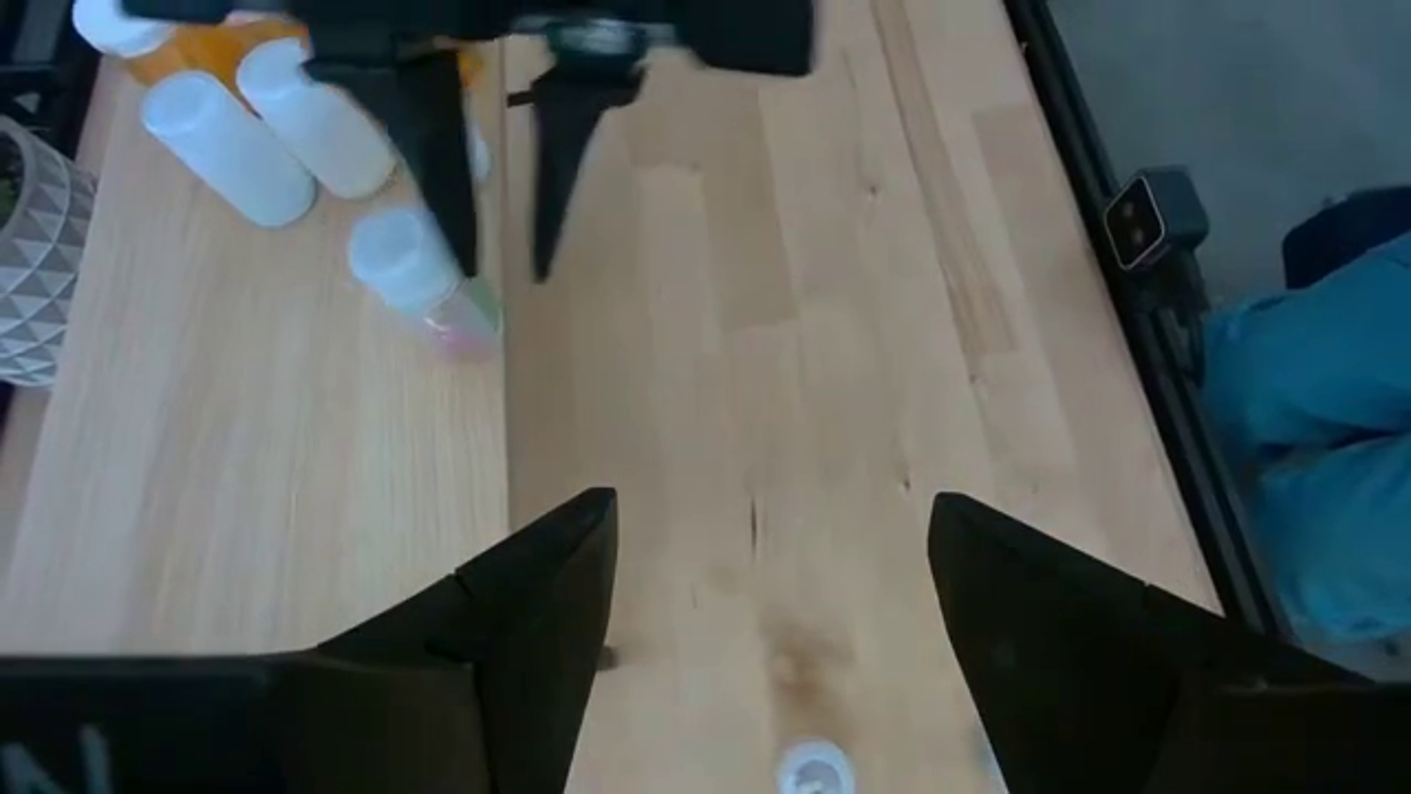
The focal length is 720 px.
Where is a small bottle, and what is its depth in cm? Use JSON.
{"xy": [404, 265], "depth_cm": 23.3}
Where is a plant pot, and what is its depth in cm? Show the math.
Location: (47, 228)
Edges: (47, 144), (47, 384)
Span in pixels = 384 - 144 = 240 px
Actual span ≈ 13.7 cm
Depth = focal length × actual span / span in pixels = 720 × 13.7 / 240 = 41.1 cm
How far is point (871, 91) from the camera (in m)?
0.502
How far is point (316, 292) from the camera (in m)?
0.298
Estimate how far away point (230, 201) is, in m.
0.302
